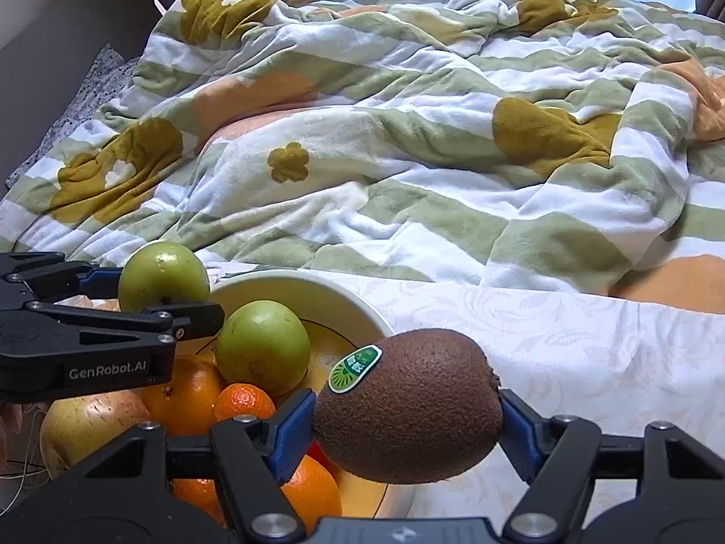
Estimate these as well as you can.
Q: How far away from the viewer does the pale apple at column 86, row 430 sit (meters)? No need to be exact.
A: Relative to the camera, the pale apple at column 86, row 430 sits at a depth of 0.16 m.
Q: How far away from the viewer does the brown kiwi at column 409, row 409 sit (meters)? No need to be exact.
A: Relative to the camera, the brown kiwi at column 409, row 409 sits at a depth of 0.11 m.
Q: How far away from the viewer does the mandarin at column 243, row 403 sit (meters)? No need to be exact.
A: Relative to the camera, the mandarin at column 243, row 403 sits at a depth of 0.19 m.
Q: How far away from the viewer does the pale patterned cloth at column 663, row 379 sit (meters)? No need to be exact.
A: Relative to the camera, the pale patterned cloth at column 663, row 379 sits at a depth of 0.21 m.
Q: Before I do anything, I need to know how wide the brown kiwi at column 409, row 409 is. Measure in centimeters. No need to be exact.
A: Edge to edge, the brown kiwi at column 409, row 409 spans 5 cm.
